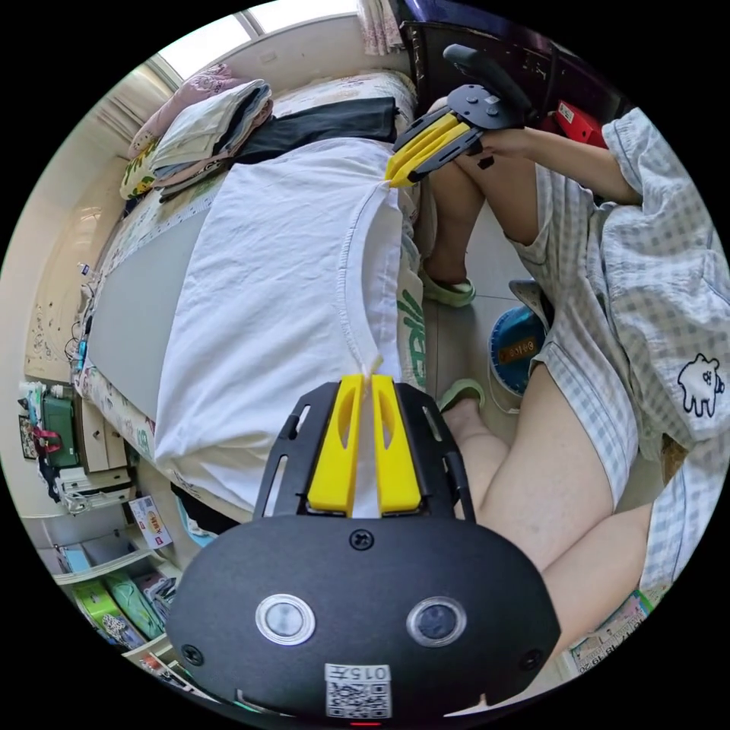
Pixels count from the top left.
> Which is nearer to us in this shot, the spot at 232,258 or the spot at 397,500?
spot at 397,500
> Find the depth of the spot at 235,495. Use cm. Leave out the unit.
20.8
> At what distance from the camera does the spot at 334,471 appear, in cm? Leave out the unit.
7.0
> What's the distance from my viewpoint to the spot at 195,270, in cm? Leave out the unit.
24.9
